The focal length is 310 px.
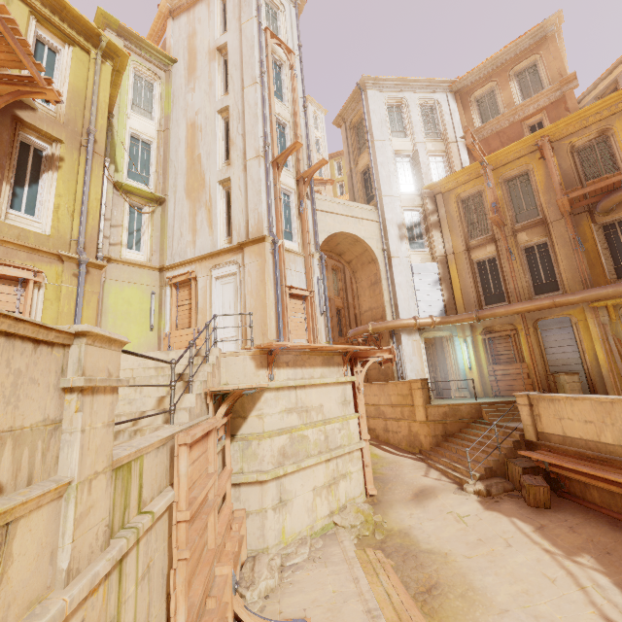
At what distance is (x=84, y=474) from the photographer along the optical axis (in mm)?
2244

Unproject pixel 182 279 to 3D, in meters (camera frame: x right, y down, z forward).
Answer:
(-5.66, -1.39, 13.67)

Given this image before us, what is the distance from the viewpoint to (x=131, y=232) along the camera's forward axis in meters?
14.5

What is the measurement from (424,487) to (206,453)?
27.7ft

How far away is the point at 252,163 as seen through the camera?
43.7 ft

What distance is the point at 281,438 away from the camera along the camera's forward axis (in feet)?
27.3

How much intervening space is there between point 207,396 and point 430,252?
1578 centimetres

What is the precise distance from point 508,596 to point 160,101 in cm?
2315

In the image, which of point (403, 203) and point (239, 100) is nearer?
point (239, 100)

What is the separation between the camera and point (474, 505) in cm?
917

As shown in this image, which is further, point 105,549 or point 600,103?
point 600,103

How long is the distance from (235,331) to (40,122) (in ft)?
28.6

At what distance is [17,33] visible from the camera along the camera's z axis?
707 cm

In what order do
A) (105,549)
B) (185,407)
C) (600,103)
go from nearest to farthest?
(105,549) → (185,407) → (600,103)

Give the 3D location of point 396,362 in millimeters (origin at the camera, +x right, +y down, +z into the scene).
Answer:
(4426, 2706, 16188)

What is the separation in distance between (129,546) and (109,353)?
167 centimetres

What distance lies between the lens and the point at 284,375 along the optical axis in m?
8.95

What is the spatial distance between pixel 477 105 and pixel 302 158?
13.5 metres

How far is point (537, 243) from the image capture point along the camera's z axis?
50.5ft

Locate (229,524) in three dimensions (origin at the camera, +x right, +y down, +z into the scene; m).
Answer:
(-1.77, 4.66, 6.80)

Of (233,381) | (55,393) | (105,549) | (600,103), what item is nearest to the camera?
(55,393)

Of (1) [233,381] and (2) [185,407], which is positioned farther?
(1) [233,381]

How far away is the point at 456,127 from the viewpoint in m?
20.1
